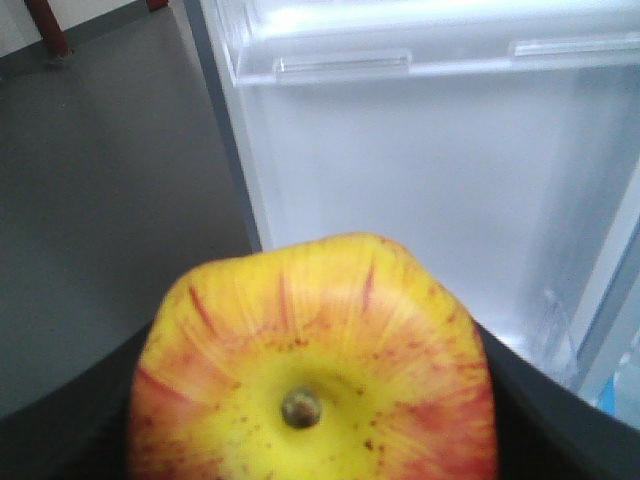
Is point (x=86, y=167) or point (x=299, y=362) the nearer one? Point (x=299, y=362)
Is point (x=51, y=348) or point (x=441, y=312) the nearer one? Point (x=441, y=312)
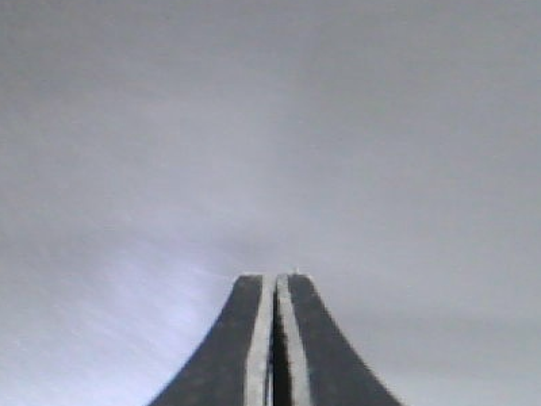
Is point (x=528, y=341) or point (x=315, y=100) the nearer one? Point (x=315, y=100)
Is point (x=56, y=18) or point (x=173, y=245) the nearer one? Point (x=56, y=18)
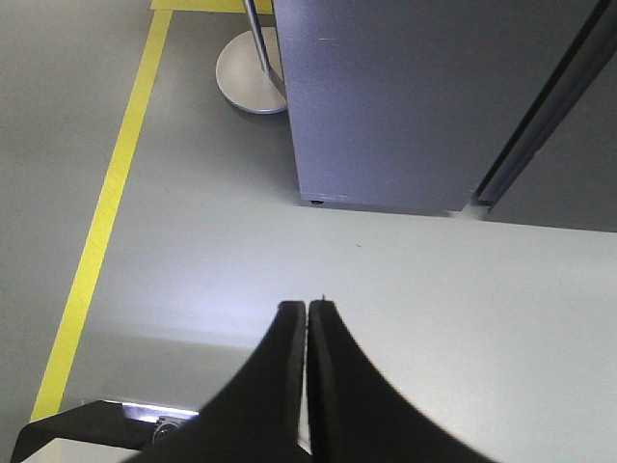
Is point (x=435, y=434) or point (x=201, y=201) the nearer one? Point (x=435, y=434)
